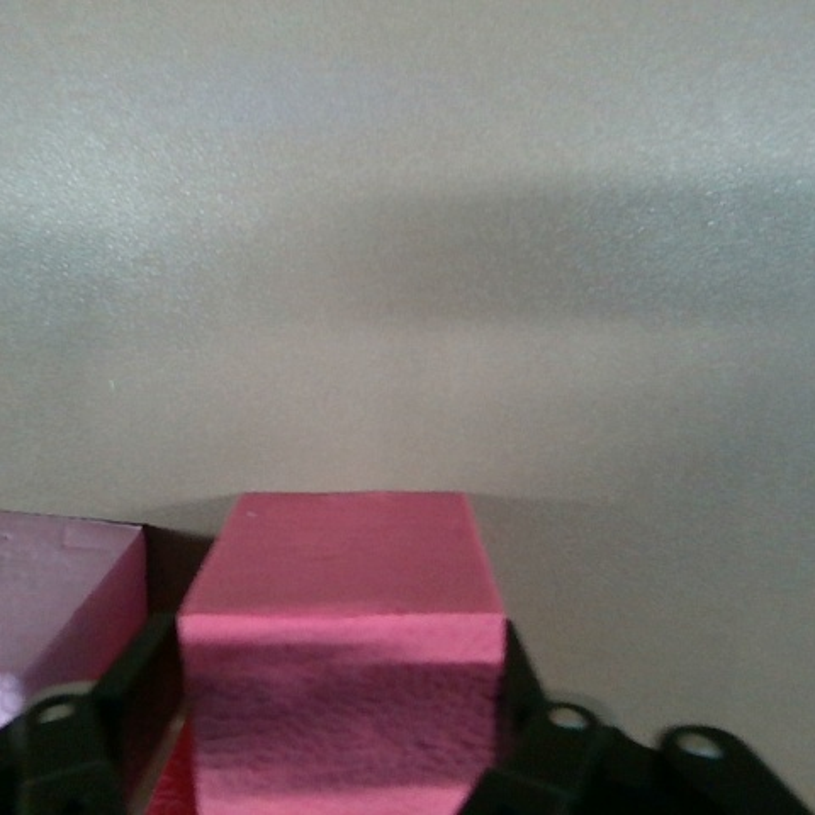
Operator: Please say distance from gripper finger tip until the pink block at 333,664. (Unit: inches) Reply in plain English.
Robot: Measured at the fingertips, my distance to the pink block at 333,664 is 1.8 inches.
